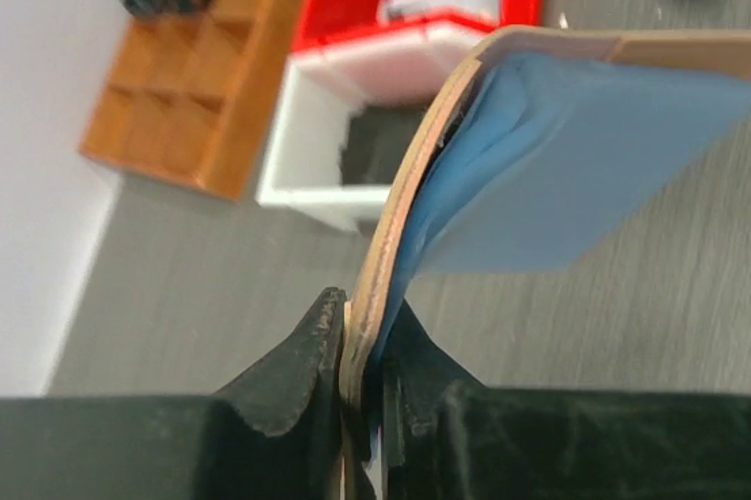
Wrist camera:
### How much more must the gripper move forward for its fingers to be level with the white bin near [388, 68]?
11.0 in

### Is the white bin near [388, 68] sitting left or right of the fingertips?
Right

